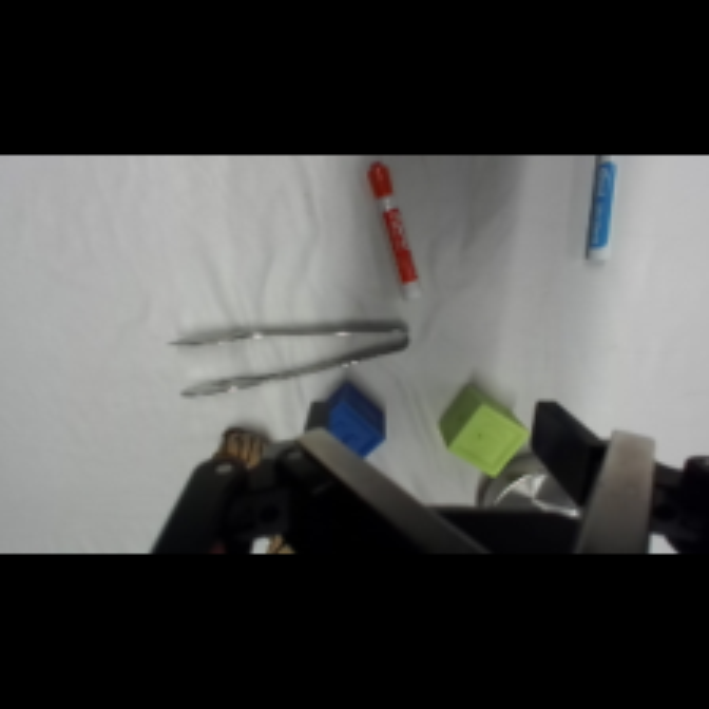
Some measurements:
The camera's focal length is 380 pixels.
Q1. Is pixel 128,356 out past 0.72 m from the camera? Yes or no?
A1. no

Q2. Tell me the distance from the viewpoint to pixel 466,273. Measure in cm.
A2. approx. 35.7 cm

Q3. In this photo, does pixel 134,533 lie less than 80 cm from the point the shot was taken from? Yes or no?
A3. yes

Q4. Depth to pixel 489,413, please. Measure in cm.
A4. approx. 35.3 cm

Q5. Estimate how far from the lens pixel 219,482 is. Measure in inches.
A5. approx. 3.8 in

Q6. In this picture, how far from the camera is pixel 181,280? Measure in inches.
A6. approx. 14.6 in

